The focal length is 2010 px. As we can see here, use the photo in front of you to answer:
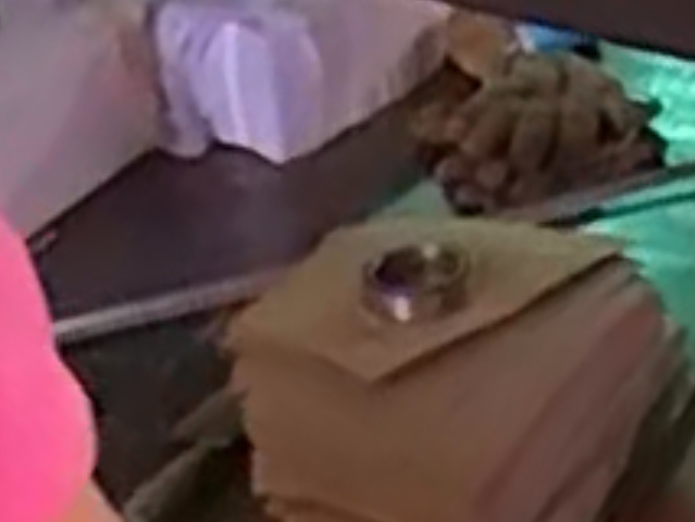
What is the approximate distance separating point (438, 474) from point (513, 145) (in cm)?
51.7

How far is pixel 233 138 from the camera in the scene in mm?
1681

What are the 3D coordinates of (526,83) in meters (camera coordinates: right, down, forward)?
(0.149, -0.147, 1.671)

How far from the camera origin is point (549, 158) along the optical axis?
5.351 ft

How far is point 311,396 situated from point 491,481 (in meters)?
0.13

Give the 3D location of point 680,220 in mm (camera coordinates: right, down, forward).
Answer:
(261, -33, 1568)

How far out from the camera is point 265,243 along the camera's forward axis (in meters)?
1.64

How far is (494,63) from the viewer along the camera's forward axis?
1699 mm

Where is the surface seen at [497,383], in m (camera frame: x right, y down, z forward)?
(0.092, 0.075, 1.227)

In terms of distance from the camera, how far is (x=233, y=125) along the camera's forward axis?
1675mm

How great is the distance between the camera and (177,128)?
1689 mm

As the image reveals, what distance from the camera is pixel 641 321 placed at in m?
1.28

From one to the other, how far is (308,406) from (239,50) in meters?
0.48

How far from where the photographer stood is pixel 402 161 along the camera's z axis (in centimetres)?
166.7

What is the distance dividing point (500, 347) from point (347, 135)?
0.46 metres

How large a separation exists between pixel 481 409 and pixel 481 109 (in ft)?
1.61

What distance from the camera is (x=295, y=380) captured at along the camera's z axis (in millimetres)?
1262
